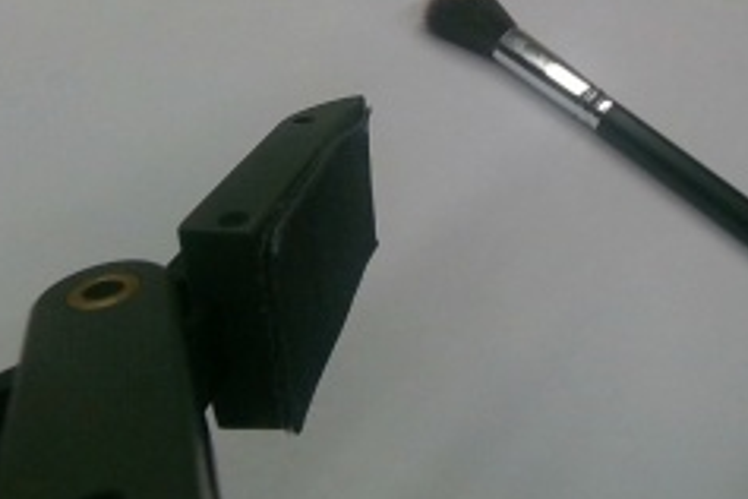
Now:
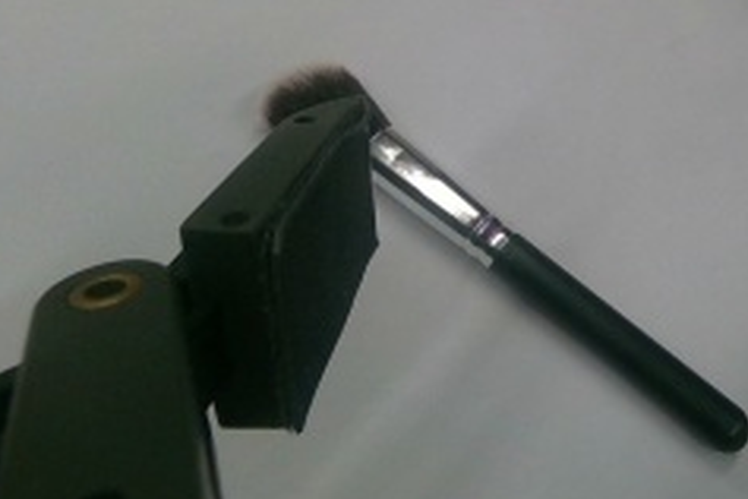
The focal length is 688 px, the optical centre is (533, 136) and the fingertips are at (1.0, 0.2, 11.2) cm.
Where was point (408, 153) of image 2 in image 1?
[533, 44]
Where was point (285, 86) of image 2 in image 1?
out of view
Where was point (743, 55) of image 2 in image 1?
out of view
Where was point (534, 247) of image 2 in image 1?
[632, 113]
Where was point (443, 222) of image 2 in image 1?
[560, 94]
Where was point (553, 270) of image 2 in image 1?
[646, 129]
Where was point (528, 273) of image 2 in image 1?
[626, 131]
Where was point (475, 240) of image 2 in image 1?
[586, 106]
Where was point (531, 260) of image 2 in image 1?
[629, 122]
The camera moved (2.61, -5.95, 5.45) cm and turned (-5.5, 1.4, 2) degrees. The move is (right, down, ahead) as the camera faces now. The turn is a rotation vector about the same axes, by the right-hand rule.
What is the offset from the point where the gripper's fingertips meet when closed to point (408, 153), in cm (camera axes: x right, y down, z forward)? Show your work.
Same point in image 1: (533, 44)
Lens distortion: small
Without the rotation = (533, 44) rotated by (5.5, -1.4, -2) degrees = (512, -24)
Disparity in y = -24 - 153 = -177 px
Pixels from centre = -24 - 136 = -160 px
Depth = (focal length × move down - pixels from centre × move ahead) / disparity = (688 × (-5.95) - (-160) × 5.45) / (-177) = (-4093.6 - (-872)) / (-177) = -3221.6 / (-177) = 18.2 cm
Right of the camera = (x - centre x) × depth / focal length = (408 - 533) × 18.2 / 688 = -3.3 cm
Down from the camera = (y - centre y) × depth / focal length = (153 - 136) × 18.2 / 688 = 0.4 cm
From the fingertips = (right, down, depth) - fingertips = (-3.3, 0.4, 18.2) - (1.0, 0.2, 11.2) = (-4.3, 0.2, 7.0) cm
If I closed now, would that point be between the fingertips? no
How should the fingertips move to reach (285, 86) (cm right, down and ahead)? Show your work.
Same point in image 1: out of view, so can't triangulate
Depth by eye ≈ 19.0 cm
Right of the camera = (x - centre x) × depth / focal length = (285 - 533) × 19.0 / 688 = -6.8 cm
Down from the camera = (y - centre y) × depth / focal length = (86 - 136) × 19.0 / 688 = -1.4 cm
From the fingertips = (right, down, depth) - fingertips = (-6.8, -1.4, 19.0) - (1.0, 0.2, 11.2) = (-7.8, -1.6, 7.8) cm
If I closed now, would that point be between the fingertips? no
